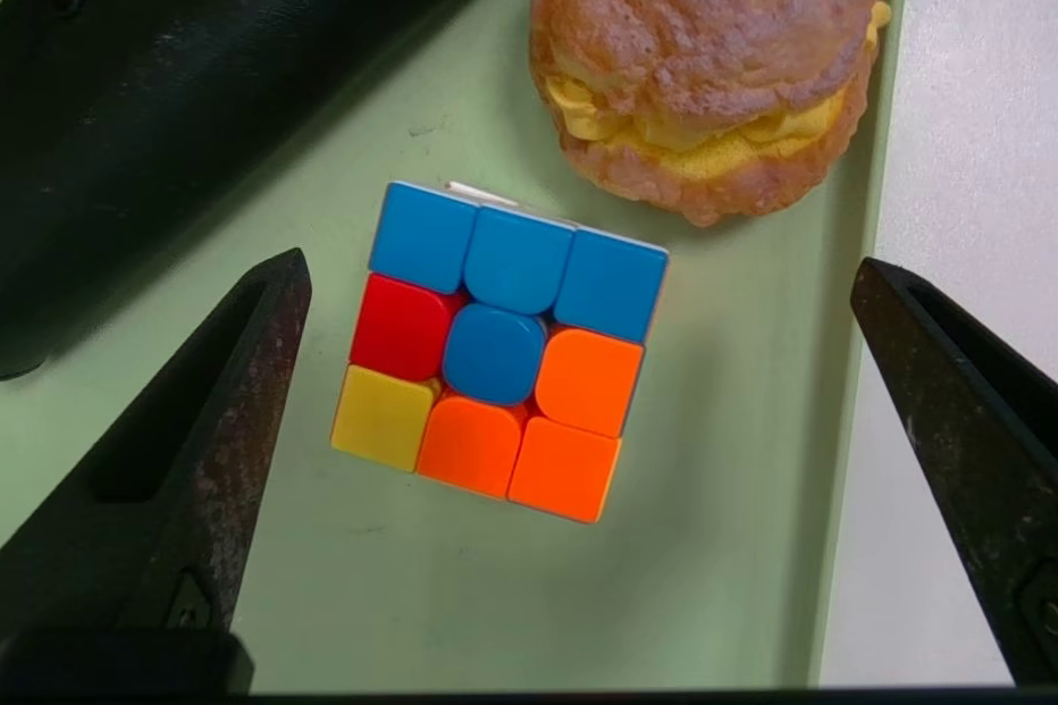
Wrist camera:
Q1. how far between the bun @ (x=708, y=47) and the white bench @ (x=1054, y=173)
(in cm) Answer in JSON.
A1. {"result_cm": 10.9}

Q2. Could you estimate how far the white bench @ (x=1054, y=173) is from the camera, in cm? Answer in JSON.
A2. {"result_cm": 17.7}

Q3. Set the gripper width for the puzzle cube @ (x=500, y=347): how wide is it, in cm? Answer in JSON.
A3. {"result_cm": 5.5}

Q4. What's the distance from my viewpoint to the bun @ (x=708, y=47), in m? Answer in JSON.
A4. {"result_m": 0.129}

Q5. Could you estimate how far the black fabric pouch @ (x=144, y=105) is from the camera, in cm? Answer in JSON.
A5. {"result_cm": 16.1}

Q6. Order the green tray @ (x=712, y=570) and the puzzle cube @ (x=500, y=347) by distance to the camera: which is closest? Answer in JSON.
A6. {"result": "puzzle cube"}

